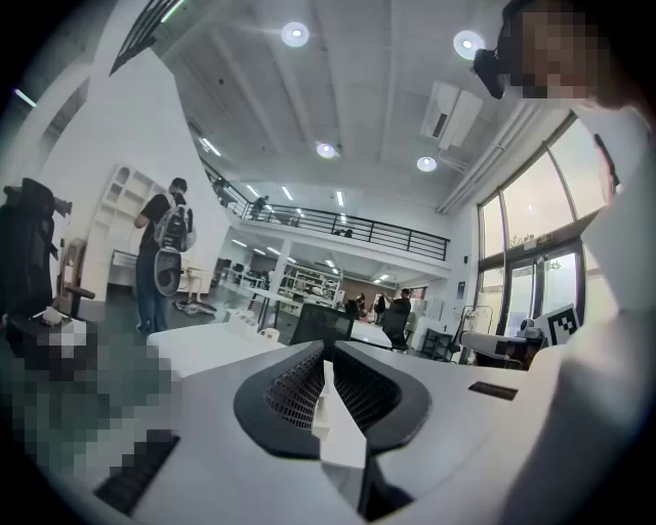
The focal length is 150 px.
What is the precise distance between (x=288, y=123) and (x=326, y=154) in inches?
92.16

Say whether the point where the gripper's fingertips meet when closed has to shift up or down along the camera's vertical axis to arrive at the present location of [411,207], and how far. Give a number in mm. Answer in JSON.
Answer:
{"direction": "up", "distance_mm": 2080}

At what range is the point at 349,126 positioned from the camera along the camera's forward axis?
4.003m

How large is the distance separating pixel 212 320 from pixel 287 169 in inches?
256.00

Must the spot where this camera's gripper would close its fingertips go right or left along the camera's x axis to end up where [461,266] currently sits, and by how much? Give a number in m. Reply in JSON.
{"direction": "right", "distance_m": 3.682}

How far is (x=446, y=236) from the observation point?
441.9 centimetres

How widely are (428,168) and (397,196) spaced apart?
5.885 feet

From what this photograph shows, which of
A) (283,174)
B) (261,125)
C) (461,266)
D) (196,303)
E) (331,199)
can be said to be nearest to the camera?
(196,303)

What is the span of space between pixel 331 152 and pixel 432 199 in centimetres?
387.0

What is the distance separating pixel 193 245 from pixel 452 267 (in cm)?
678.8

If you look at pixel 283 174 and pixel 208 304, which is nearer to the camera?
pixel 208 304

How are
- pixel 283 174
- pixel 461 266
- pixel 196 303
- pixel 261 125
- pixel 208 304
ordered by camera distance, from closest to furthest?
pixel 196 303, pixel 208 304, pixel 461 266, pixel 261 125, pixel 283 174

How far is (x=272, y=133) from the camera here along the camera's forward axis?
480.1 centimetres

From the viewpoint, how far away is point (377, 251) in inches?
178.72

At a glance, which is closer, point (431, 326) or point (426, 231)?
point (431, 326)

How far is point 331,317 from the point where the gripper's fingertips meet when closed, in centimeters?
128.3

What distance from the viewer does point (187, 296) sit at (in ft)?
8.908

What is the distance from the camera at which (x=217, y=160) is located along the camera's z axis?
6.092 m

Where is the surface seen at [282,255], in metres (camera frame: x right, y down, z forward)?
(-1.502, -0.265, 5.063)

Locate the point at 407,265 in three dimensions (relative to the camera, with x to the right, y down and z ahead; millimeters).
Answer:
(2386, 40, 4296)

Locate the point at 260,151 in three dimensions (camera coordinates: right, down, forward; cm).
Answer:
(-291.5, -496.0, 561.7)

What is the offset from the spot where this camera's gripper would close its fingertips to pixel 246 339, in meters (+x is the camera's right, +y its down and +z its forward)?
(-0.461, 0.376, 0.651)

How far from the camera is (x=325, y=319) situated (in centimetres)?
130.7

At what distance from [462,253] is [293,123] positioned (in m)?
6.998

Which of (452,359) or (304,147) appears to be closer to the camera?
(452,359)

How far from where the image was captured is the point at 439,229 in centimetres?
454.7

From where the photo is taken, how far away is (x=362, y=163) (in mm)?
5261
